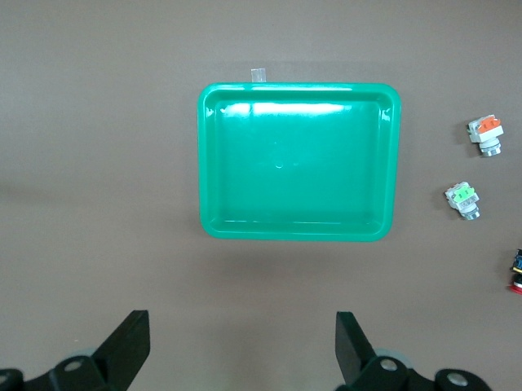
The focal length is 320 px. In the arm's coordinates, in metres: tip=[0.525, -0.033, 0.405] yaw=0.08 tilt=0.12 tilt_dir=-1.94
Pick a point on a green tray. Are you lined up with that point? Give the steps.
Green tray: at (298, 158)
Going straight down, the gripper lands at: (270, 187)
Offset right in the picture ~ 0.049 m
Offset up in the picture ~ 0.051 m
Picture right, in the arm's axes = (cos(yaw), sin(yaw)) = (cos(0.08), sin(0.08)) = (0.997, 0.080)
Picture up, in the arm's axes = (-sin(yaw), cos(yaw)) = (-0.080, 0.997)
Move = offset right * picture right + offset up * picture up = 0.049 * (0.997, 0.080) + 0.051 * (-0.080, 0.997) = (0.045, 0.055) m
New position = tip + move = (0.525, -0.033) + (0.045, 0.055) = (0.570, 0.022) m
Length of the move = sqrt(0.045**2 + 0.055**2) = 0.071 m
Lined up (within 0.02 m)? 0.071 >= 0.02, so no
